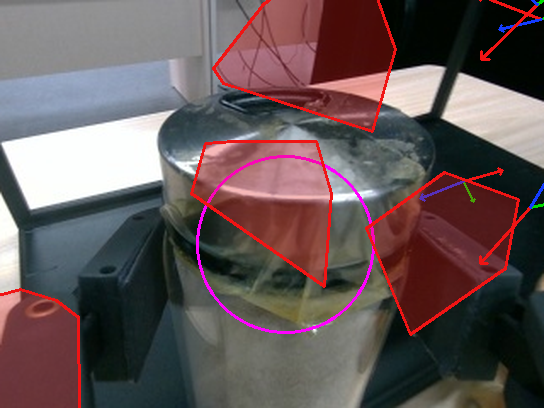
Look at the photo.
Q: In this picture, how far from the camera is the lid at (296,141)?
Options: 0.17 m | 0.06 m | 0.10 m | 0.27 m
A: 0.06 m
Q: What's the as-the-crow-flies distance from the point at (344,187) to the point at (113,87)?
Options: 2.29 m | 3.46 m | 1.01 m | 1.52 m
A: 2.29 m
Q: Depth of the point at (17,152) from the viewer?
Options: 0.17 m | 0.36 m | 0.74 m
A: 0.36 m
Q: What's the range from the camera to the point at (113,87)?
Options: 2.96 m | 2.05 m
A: 2.05 m
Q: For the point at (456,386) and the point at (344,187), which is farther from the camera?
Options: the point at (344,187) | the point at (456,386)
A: the point at (456,386)
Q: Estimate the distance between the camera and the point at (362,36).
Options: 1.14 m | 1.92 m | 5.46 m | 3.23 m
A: 1.14 m
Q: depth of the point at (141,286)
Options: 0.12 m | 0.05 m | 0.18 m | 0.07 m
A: 0.07 m
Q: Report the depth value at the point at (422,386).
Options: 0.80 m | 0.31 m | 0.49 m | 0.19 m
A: 0.19 m
